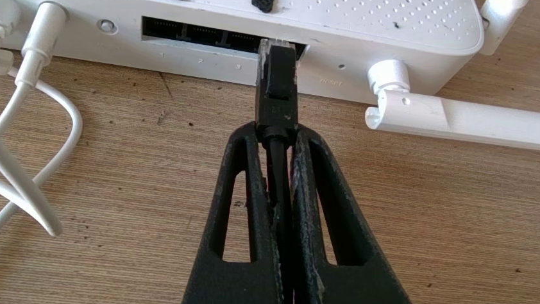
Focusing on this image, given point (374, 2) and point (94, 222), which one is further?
point (374, 2)

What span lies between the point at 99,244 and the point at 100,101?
50 mm

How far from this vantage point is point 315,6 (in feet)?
0.452

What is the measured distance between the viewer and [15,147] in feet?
0.410

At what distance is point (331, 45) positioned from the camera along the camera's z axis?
0.138 meters

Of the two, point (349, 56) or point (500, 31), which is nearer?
point (349, 56)

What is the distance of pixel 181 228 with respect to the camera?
125mm

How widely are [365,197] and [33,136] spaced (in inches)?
4.43

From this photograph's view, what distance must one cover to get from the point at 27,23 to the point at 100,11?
0.025m

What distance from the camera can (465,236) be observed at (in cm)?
15.2

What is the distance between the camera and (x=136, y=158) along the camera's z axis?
132mm

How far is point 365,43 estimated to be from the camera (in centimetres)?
13.7

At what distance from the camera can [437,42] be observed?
0.474 feet

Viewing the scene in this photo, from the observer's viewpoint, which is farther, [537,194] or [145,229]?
[537,194]

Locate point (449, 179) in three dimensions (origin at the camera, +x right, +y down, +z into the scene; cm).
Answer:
(6.7, 1.0, 16.2)

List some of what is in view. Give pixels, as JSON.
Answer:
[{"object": "black ethernet cable", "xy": [276, 82]}]

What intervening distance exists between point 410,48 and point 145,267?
108 millimetres

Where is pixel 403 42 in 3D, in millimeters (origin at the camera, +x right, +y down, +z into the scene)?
(43, -36, 140)
